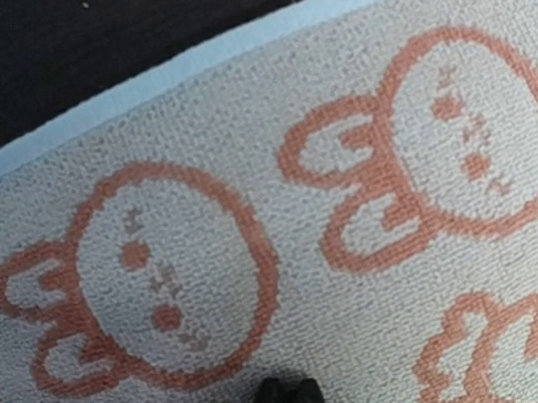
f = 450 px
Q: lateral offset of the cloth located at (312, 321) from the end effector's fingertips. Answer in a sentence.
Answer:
The left/right displacement of the cloth located at (312, 321) relative to the tool tip is 0.5 cm right.
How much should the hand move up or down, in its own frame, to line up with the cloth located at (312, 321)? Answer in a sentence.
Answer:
In the wrist camera image, the vertical offset of the cloth located at (312, 321) from the gripper's pointing line is 2.0 cm up.
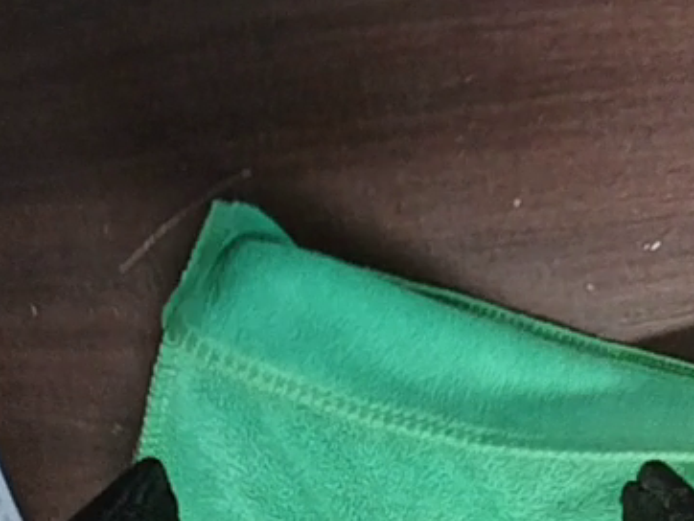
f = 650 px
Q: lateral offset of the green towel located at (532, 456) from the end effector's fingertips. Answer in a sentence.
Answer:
The left/right displacement of the green towel located at (532, 456) relative to the tool tip is 4.1 cm right.
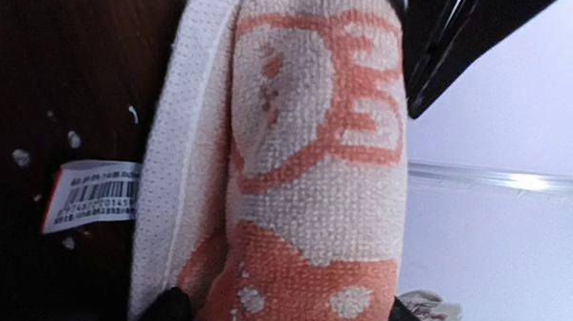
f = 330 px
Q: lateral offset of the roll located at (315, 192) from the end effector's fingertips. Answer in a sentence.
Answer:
The left/right displacement of the roll located at (315, 192) relative to the tool tip is 0.8 cm right.
